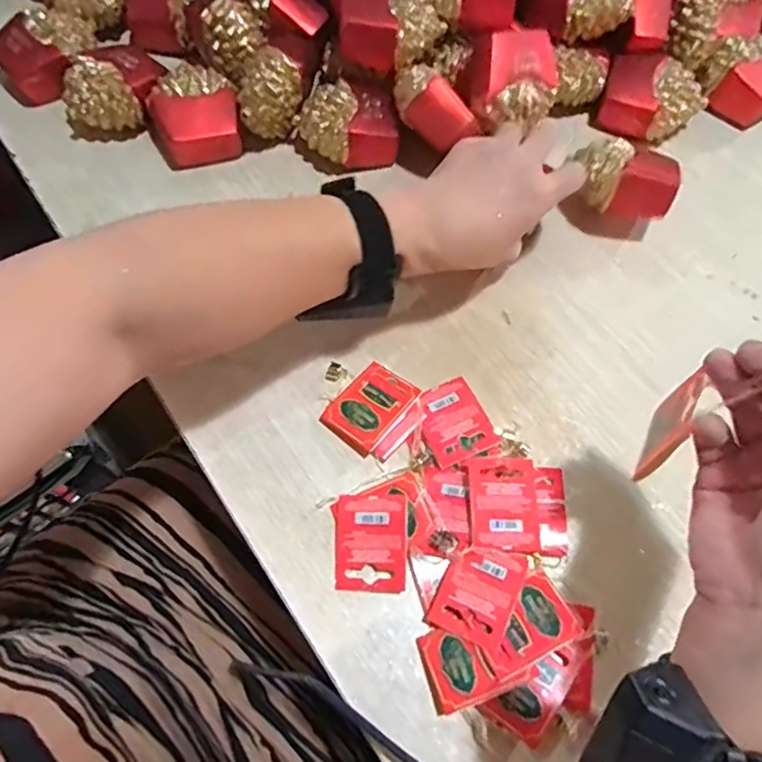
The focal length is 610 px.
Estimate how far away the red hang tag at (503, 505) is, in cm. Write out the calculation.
Edge pixels: (504, 457), (504, 550)
Physical size ≈ 6.1 cm
Apparent size = 550 - 457 = 93 px
Depth = focal length * physical size / apparent size = 610 * 6.1 / 93 = 40.0 cm
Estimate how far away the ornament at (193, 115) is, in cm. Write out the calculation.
Edge pixels: (186, 61), (186, 168)
Physical size ≈ 9.1 cm
Apparent size = 168 - 61 = 107 px
Depth = focal length * physical size / apparent size = 610 * 9.1 / 107 = 51.9 cm
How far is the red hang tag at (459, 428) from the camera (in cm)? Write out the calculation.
Edge pixels: (435, 387), (469, 458)
Physical size ≈ 5.6 cm
Apparent size = sqrt((469 - 435)^2 + (458 - 387)^2) = 79 px
Depth = focal length * physical size / apparent size = 610 * 5.6 / 79 = 43.2 cm
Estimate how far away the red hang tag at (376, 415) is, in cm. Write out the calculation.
Edge pixels: (396, 374), (341, 439)
Physical size ≈ 6.1 cm
Apparent size = sqrt((396 - 341)^2 + (439 - 374)^2) = 85 px
Depth = focal length * physical size / apparent size = 610 * 6.1 / 85 = 43.8 cm
